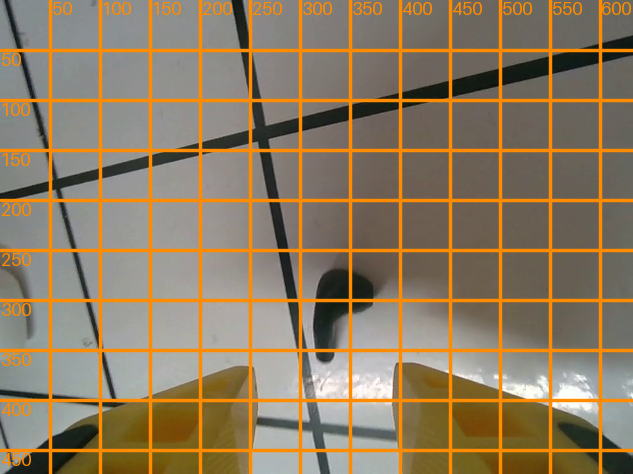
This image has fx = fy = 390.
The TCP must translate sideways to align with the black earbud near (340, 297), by 0.5 cm to the right.
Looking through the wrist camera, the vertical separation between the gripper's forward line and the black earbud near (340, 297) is 0.5 cm up.
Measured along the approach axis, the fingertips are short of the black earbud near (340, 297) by 2.9 cm.
